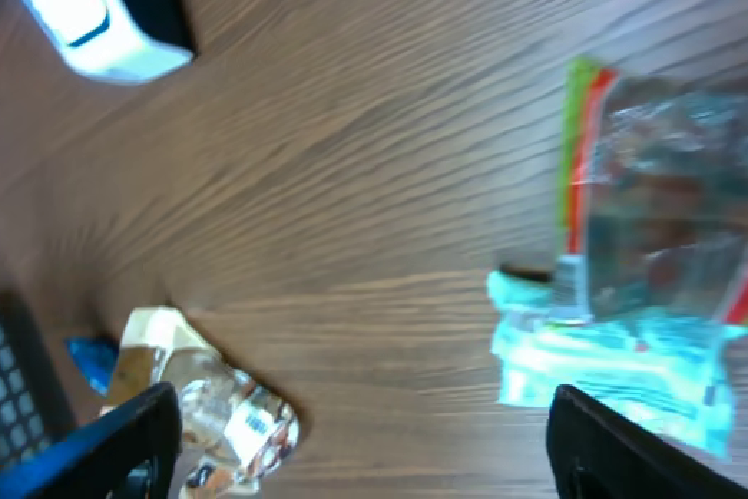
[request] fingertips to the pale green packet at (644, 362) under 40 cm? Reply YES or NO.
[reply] YES
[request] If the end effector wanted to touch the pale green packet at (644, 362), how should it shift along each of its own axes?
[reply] right 16.0 cm, down 10.1 cm and forward 13.8 cm
